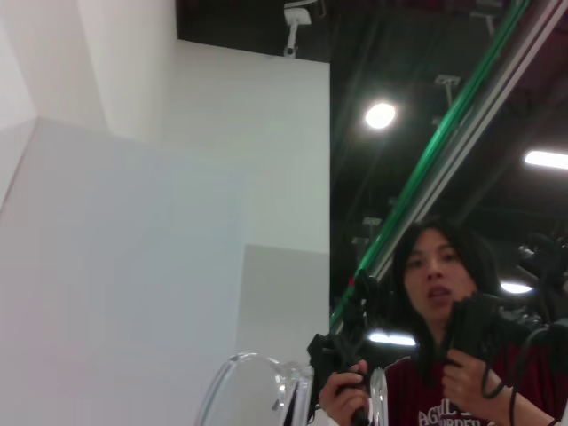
**Question:** Need to know if pixel x=273, y=144 is further from the camera than pixel x=497, y=155. Yes or no?
**Answer:** no

**Question:** Need to know if pixel x=75, y=222 is further from the camera than pixel x=405, y=119. Yes or no?
**Answer:** no

**Question:** Need to know if pixel x=132, y=153 is further from the camera than pixel x=401, y=174. Yes or no?
**Answer:** no

**Question:** How far into the scene is pixel x=313, y=273, counting from the camera?
**Answer:** That's 2.19 metres.

